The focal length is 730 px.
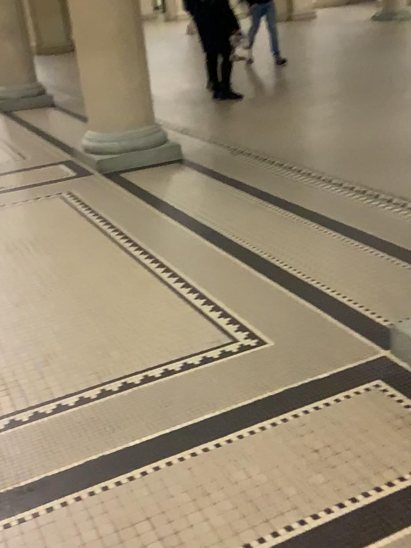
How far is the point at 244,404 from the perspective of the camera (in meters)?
2.44

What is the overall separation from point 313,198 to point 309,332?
1.78 meters

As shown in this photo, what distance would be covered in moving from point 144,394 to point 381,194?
2403mm

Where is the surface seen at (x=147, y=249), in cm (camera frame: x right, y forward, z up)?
(-31, 392, 13)

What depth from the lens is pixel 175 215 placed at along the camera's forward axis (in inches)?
174

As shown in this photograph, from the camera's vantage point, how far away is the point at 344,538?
183 cm

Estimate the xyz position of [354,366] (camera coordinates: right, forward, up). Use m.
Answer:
(0.53, 2.58, -0.33)

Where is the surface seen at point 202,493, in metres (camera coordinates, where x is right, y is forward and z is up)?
(-0.01, 2.04, -0.61)

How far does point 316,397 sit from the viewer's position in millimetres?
2428

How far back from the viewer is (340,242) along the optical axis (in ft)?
12.2

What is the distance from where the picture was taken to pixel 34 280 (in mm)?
3692

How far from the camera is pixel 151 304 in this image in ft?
10.7

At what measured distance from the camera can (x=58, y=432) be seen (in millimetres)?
2405

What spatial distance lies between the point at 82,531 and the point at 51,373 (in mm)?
918

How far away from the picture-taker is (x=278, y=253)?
3676 millimetres
